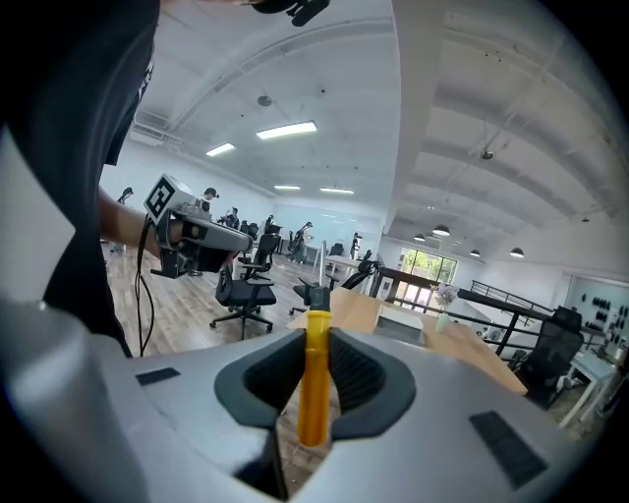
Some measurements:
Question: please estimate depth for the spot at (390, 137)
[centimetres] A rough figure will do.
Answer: 261 centimetres

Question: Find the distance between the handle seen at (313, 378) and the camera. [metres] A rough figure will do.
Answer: 0.09 metres

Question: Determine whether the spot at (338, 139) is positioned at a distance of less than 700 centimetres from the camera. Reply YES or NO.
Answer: YES

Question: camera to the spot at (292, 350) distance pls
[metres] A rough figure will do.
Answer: 0.09 metres

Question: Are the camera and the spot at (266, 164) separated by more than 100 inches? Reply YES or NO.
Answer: YES

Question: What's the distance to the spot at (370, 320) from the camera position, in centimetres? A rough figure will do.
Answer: 79 centimetres

